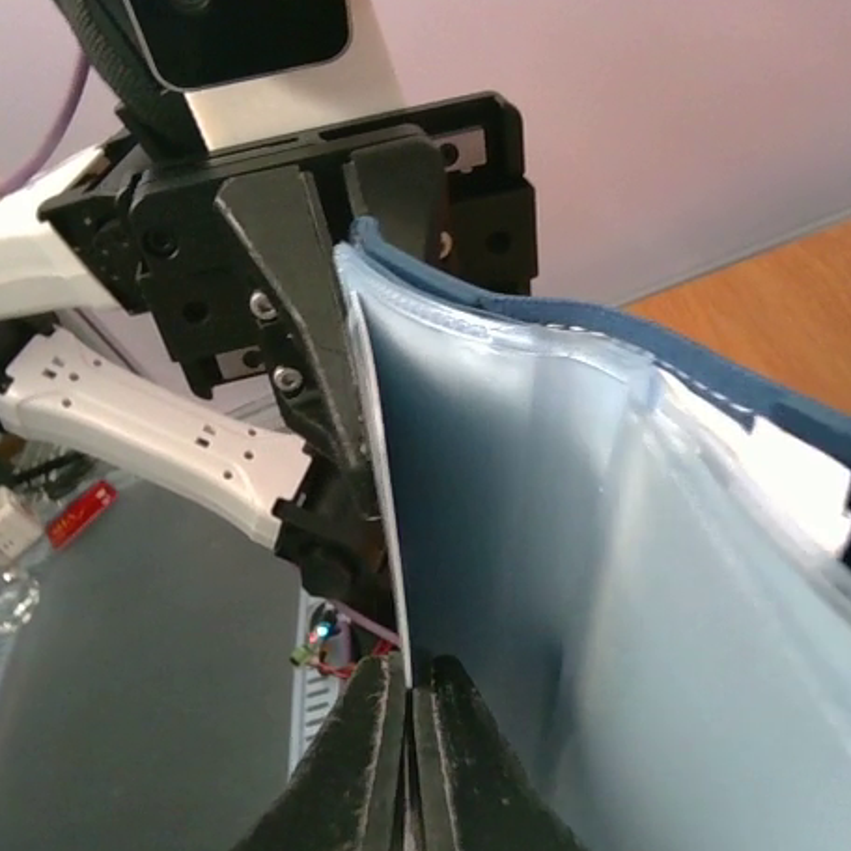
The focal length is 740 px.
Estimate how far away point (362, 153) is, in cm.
15.9
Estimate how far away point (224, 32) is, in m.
0.151
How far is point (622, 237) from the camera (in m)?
0.707
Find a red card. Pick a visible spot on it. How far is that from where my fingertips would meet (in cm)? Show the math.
Where the fingertips would meet: at (410, 693), depth ≈ 9.5 cm
Red card: at (94, 502), depth ≈ 82.7 cm
Ahead = object depth - fingertip depth = 82.7 - 9.5 = 73.2 cm
Right of the fingertips ≈ -35.2 cm
Down from the fingertips ≈ 4.5 cm
Total distance = sqrt(ahead^2 + right^2 + down^2) = sqrt(73.2^2 + (-35.2)^2 + 4.5^2) = 81.3 cm
